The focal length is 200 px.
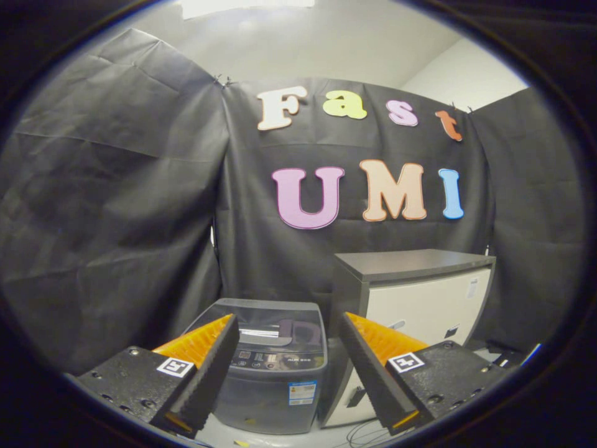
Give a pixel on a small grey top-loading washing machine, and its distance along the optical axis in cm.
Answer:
(275, 367), 30.3 cm

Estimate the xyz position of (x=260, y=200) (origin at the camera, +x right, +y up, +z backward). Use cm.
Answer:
(-16.3, 11.7, -87.1)

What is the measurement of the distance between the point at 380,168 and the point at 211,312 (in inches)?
35.74

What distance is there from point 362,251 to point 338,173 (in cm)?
39.2

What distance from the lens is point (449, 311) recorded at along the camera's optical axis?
305 millimetres

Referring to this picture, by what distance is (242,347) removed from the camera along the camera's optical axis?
364 millimetres

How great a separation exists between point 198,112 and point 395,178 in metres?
0.96

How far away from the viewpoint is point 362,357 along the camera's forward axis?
0.276 feet

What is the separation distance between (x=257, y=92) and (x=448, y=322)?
1.36 metres

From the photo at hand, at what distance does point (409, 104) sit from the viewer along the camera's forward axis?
2.809ft

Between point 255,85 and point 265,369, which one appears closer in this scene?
point 265,369

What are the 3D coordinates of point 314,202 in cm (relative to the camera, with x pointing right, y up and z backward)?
(6.7, 10.4, -85.5)

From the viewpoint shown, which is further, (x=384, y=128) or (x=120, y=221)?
(x=384, y=128)

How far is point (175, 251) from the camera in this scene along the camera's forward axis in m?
0.59

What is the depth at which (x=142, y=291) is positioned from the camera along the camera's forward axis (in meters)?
0.43

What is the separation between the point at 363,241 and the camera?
82.6cm

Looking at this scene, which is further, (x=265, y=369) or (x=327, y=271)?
(x=327, y=271)

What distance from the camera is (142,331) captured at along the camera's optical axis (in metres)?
0.38
